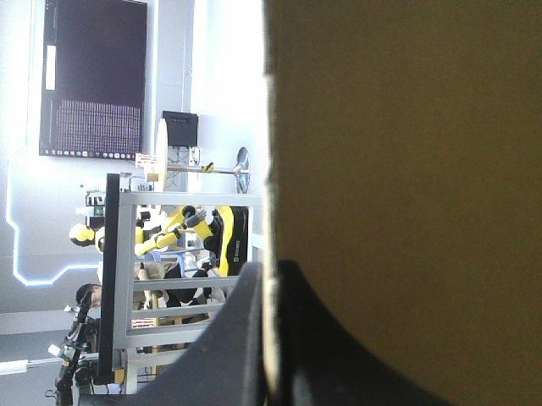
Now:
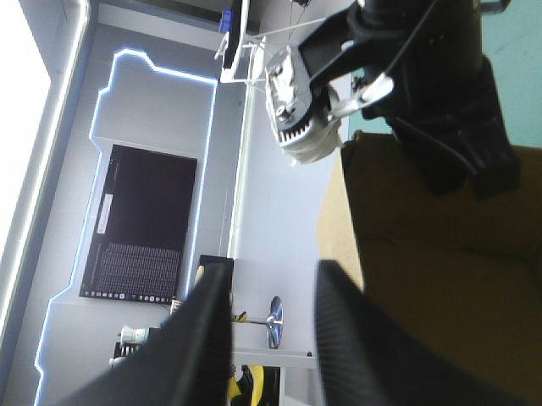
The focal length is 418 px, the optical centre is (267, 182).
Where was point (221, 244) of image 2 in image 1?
[183, 99]
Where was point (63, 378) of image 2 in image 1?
[38, 232]
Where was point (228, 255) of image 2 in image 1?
[191, 111]
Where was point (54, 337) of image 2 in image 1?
[21, 195]
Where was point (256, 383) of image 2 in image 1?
[226, 225]
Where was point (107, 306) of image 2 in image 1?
[71, 164]
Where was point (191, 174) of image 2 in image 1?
[143, 21]
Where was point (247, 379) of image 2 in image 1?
[218, 222]
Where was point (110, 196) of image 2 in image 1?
[53, 48]
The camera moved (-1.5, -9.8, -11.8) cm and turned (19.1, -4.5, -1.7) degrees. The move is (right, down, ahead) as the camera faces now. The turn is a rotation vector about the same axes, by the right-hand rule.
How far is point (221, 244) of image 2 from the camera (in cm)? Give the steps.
Same point in image 1: (183, 99)
Lens distortion: small
Without the rotation = (183, 99) rotated by (-19.1, 4.5, 1.7) degrees = (218, 238)
Parallax in y = 238 - 244 = -6 px, too small to triangulate
Depth ≈ 570.7 cm
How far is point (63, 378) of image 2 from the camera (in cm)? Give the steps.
Same point in image 1: (38, 232)
Lens distortion: small
Without the rotation = (38, 232) rotated by (-19.1, 4.5, 1.7) degrees = (56, 373)
Parallax in x = 56 - 63 = -7 px, too small to triangulate
Depth ≈ 486.5 cm
